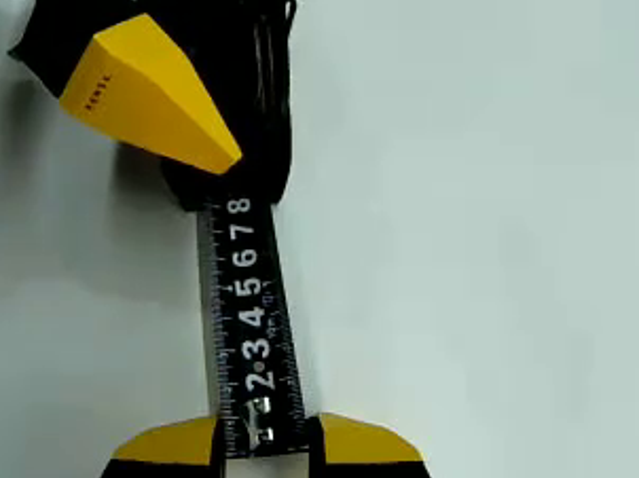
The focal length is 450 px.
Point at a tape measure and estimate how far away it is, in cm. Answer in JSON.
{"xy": [259, 402], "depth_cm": 11.0}
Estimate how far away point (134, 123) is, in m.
0.115
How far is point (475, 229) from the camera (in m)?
0.160
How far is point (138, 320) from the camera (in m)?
0.146
